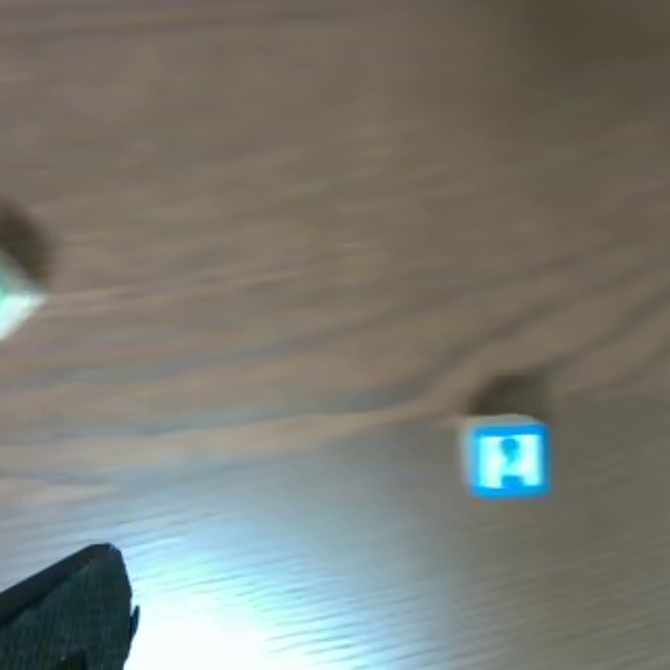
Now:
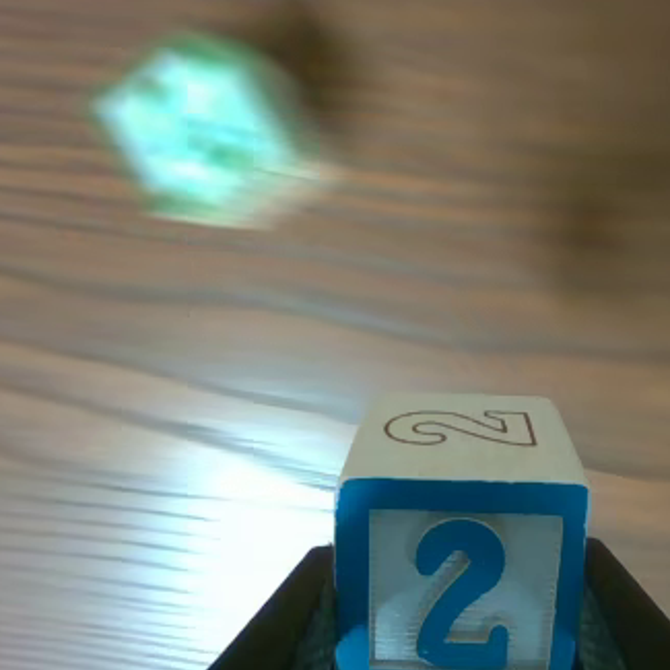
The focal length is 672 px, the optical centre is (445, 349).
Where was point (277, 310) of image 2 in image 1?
[31, 382]
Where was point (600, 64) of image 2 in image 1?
[174, 205]
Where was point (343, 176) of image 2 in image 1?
[50, 296]
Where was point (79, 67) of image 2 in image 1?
out of view
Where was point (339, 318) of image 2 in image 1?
[70, 376]
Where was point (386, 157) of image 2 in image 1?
[72, 280]
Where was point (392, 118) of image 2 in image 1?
[69, 258]
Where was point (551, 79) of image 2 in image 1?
[151, 218]
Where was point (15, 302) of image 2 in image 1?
out of view
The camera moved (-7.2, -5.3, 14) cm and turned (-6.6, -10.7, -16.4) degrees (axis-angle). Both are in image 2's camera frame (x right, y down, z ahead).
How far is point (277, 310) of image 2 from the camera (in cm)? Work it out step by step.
In image 1: (31, 382)
Lens distortion: small
Without the rotation = (31, 382) rotated by (6.6, 10.7, 16.4) degrees = (201, 214)
Shift in y = 214 - 310 = -96 px
Pixels from centre = 214 - 349 = -135 px
Depth = (focal length * move down - pixels from centre * move ahead) / shift = (672 * (-5.3) - (-135) * 14) / (-96) = (-3561.6 - (-1890)) / (-96) = -1671.6 / (-96) = 17.4 cm
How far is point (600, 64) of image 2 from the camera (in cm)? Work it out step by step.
In image 1: (174, 205)
Lens distortion: small
Without the rotation = (174, 205) rotated by (6.6, 10.7, 16.4) degrees = (363, 79)
Shift in x = 363 - 600 = -237 px
Pixels from centre = 363 - 445 = -82 px
Depth = (focal length * move right - pixels from centre * move ahead) / shift = (672 * (-7.2) - (-82) * 14) / (-237) = (-4838.4 - (-1148)) / (-237) = -3690.4 / (-237) = 15.6 cm
